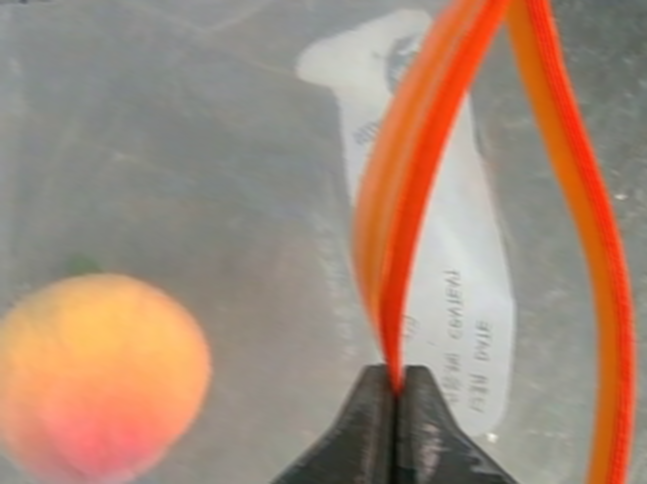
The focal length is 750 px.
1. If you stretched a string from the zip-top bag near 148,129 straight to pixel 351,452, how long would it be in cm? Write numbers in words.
Twenty-seven centimetres.
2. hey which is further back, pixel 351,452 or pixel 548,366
Pixel 548,366.
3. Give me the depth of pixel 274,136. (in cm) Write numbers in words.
Thirty-six centimetres.
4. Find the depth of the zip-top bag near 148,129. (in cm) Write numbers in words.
Thirty-four centimetres.
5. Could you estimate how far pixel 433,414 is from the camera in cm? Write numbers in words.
Eleven centimetres.
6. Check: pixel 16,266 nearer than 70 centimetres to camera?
Yep.
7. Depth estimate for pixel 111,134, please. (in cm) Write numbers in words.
Thirty-four centimetres.
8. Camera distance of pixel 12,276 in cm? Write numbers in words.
Thirty-three centimetres.
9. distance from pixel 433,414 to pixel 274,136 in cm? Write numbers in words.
Twenty-six centimetres.
